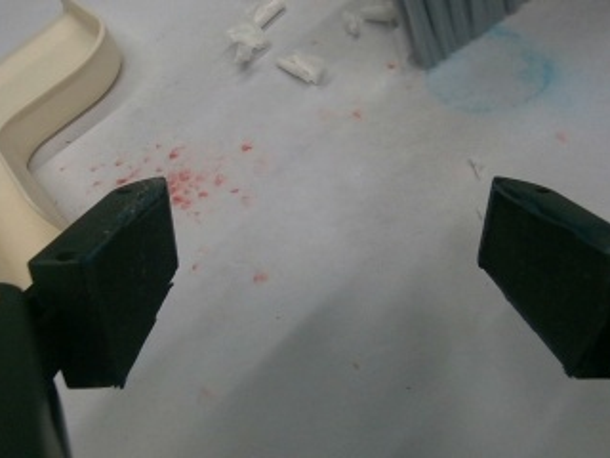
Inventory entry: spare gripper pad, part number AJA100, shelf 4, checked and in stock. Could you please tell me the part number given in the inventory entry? AJA100
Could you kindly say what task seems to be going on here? Possibly cleaning a surface
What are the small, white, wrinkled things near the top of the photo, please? Crumpled white scraps
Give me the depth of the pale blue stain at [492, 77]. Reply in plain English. The pale blue stain at [492, 77] sits 15.6 centimeters from the camera.
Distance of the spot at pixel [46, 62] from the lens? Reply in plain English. The camera is separated from the spot at pixel [46, 62] by 23.5 centimeters.
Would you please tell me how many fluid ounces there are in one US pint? 16 US fluid ounces
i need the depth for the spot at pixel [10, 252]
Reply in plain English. The spot at pixel [10, 252] lies at roughly 15.6 centimeters from the camera.
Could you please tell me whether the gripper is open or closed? The gripper is open.
